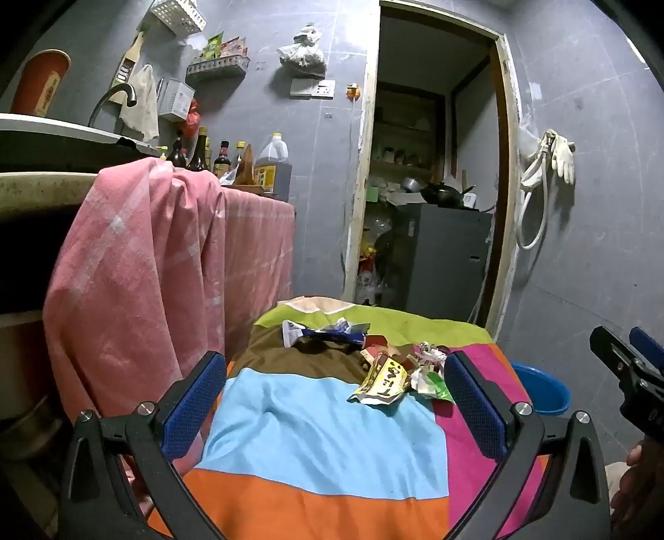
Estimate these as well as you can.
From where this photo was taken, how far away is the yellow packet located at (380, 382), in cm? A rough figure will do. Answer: About 28 cm.
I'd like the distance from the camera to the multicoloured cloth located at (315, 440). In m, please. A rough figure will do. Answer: About 0.21 m.
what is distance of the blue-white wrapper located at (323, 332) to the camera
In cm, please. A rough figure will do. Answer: About 38 cm.
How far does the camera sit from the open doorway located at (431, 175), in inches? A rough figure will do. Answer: About 80 in.
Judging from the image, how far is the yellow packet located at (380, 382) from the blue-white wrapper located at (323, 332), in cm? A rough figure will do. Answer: About 13 cm.
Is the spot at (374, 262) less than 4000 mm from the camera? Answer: Yes.
